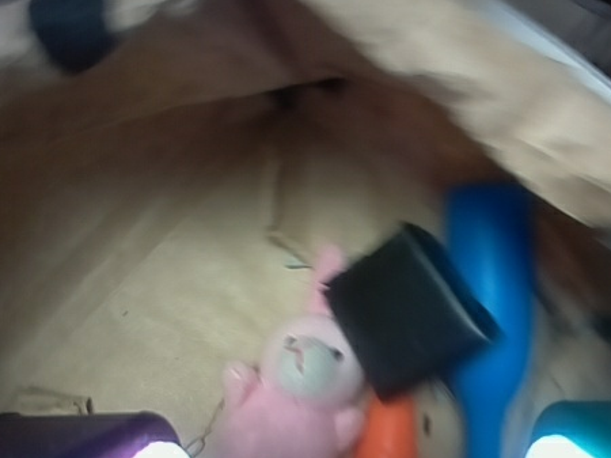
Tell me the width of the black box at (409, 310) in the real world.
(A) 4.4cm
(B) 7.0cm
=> (A)
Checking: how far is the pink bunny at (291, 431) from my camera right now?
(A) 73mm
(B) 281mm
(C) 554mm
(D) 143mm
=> (D)
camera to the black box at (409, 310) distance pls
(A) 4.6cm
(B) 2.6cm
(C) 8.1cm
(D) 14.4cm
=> (D)
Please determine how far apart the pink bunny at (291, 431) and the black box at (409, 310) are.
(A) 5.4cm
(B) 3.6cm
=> (A)
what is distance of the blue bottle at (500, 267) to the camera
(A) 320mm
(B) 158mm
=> (B)
